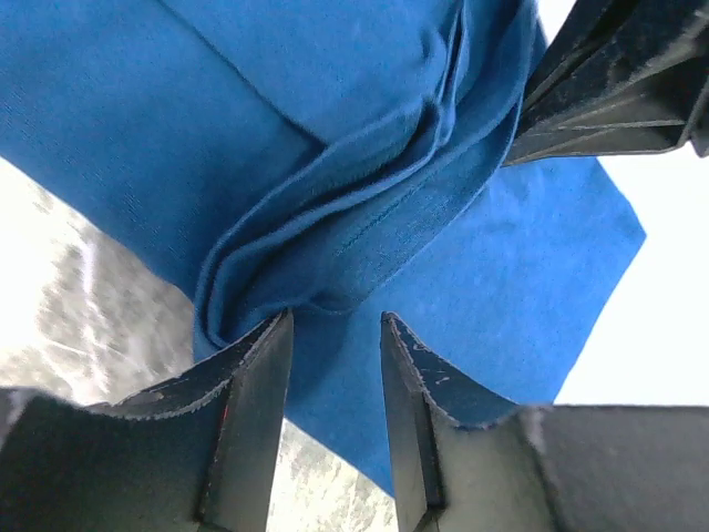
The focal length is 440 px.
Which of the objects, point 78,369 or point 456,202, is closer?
point 78,369

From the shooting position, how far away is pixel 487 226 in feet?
0.66

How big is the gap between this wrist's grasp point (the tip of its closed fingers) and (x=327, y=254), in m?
0.02

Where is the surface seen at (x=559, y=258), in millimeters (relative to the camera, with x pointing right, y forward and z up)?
(114, 237, 6)

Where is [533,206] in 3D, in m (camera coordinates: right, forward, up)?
(0.094, 0.225, 0.032)

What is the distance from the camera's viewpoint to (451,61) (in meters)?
0.17

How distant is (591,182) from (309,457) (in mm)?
210

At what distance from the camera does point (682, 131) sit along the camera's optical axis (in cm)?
16.5

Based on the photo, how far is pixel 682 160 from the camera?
33.3 centimetres

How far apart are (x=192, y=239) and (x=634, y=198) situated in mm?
297

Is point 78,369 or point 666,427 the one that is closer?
point 666,427

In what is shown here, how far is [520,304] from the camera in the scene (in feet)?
0.71

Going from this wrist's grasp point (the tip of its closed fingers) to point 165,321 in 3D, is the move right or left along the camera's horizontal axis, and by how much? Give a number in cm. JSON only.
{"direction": "left", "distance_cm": 5.7}

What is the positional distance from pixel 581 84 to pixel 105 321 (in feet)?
0.59

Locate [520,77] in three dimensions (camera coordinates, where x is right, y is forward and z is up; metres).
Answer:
(0.066, 0.171, 0.076)

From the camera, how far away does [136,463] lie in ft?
0.17

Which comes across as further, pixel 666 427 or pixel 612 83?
pixel 612 83

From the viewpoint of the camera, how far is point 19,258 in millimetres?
122

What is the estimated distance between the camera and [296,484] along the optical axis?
0.17 m

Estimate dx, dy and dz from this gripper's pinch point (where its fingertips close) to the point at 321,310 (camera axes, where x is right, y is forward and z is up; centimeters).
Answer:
(-0.5, 0.6, 0.3)

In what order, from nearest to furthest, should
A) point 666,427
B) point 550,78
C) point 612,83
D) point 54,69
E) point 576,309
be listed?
point 666,427 < point 54,69 < point 612,83 < point 550,78 < point 576,309

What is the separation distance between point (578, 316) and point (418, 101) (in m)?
0.16

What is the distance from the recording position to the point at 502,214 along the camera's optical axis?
20.7 centimetres

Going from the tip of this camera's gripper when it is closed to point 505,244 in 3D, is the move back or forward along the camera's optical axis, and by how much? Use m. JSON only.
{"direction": "forward", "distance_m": 0.063}

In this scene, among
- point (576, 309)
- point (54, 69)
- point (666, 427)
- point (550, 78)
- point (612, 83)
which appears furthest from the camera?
point (576, 309)

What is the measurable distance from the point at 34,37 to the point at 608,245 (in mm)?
279
